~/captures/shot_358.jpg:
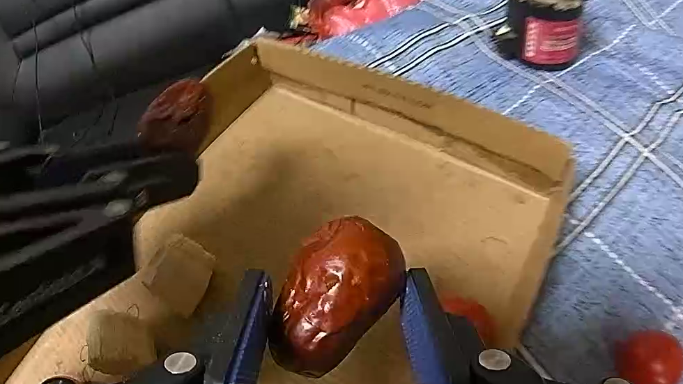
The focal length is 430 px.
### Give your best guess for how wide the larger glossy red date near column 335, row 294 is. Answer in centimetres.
roughly 2.8 cm

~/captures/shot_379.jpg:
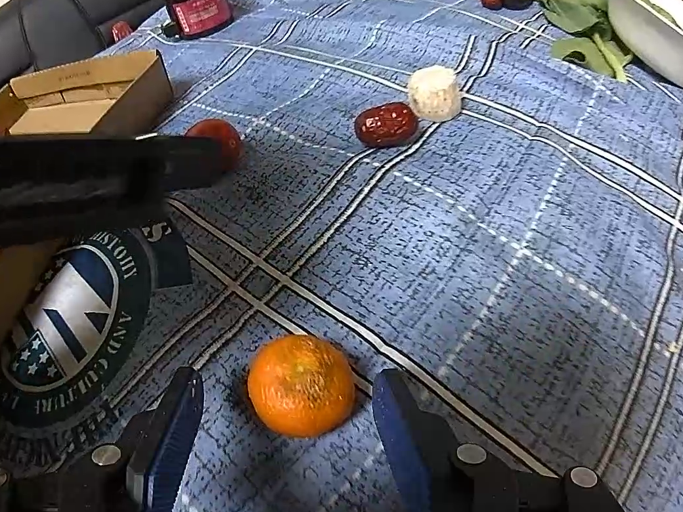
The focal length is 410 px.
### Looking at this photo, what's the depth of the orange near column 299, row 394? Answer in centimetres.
roughly 11.1 cm

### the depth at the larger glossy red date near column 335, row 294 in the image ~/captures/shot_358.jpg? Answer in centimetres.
roughly 10.6 cm

